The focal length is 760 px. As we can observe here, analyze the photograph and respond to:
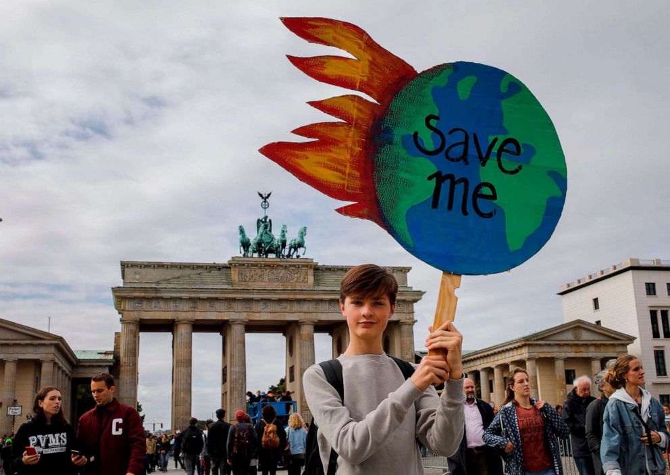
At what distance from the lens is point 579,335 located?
61.7 meters

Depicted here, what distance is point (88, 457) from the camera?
768cm

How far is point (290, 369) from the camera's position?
218 feet

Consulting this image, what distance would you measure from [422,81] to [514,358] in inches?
2452

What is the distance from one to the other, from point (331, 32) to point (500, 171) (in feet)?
3.23

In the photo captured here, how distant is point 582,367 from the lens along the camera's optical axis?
207 feet

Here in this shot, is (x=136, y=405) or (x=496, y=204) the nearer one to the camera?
(x=496, y=204)

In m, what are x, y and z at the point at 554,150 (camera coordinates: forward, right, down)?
(3.50, 1.01, -0.40)

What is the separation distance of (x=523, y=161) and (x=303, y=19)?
3.85ft

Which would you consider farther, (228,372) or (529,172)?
(228,372)

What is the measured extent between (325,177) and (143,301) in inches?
2317

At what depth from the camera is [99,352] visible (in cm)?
7162

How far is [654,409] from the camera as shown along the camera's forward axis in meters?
7.09

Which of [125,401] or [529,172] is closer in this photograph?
[529,172]

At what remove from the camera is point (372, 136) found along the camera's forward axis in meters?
3.41

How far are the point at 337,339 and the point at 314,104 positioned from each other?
64.3 metres

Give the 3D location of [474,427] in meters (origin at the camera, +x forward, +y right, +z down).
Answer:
(9.44, 1.72, 2.35)

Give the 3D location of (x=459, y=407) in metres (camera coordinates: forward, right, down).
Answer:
(2.92, 0.48, 0.65)

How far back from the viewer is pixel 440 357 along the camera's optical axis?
2852 millimetres

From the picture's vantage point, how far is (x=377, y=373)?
10.4ft

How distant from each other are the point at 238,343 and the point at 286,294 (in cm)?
544
